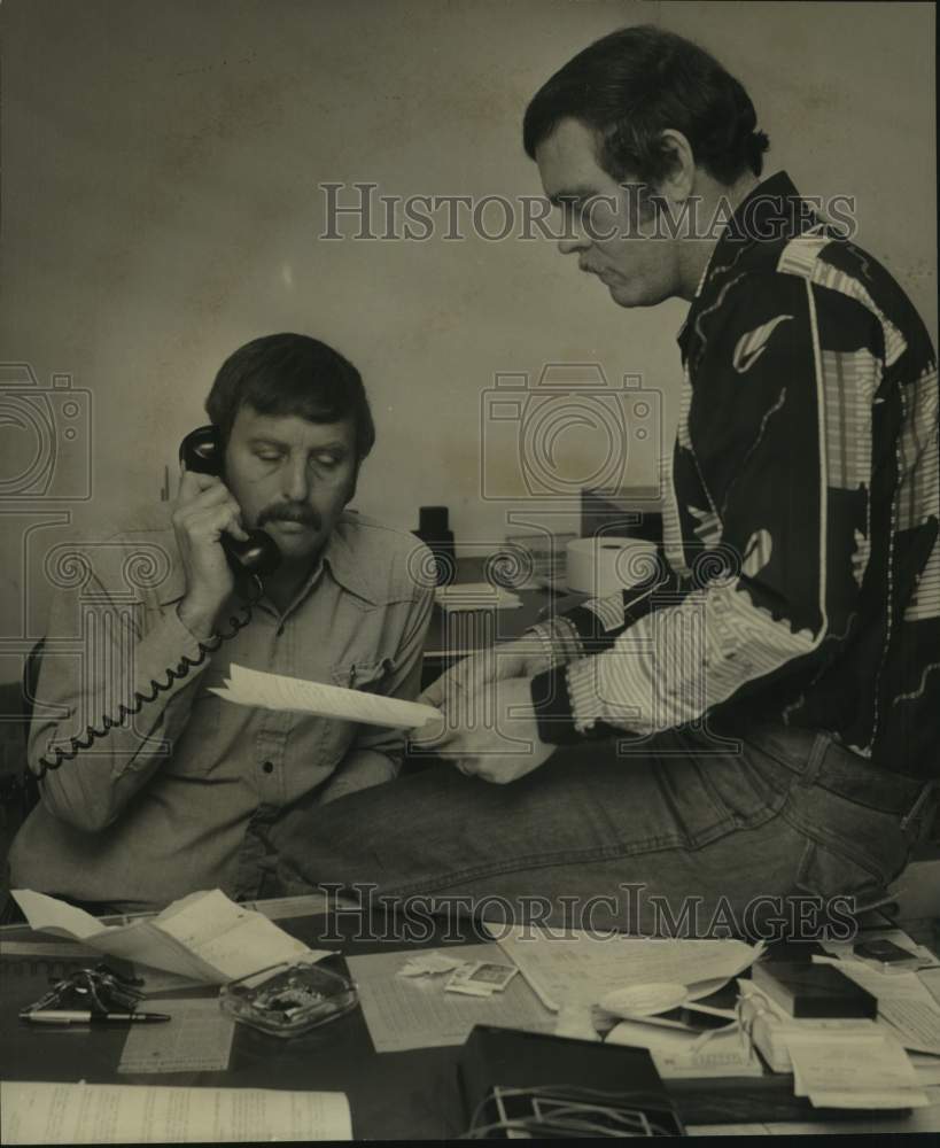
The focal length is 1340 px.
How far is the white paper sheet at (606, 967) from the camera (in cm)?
193.2
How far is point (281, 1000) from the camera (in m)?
1.851
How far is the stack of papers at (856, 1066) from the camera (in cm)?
181.7
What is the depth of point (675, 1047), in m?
1.832
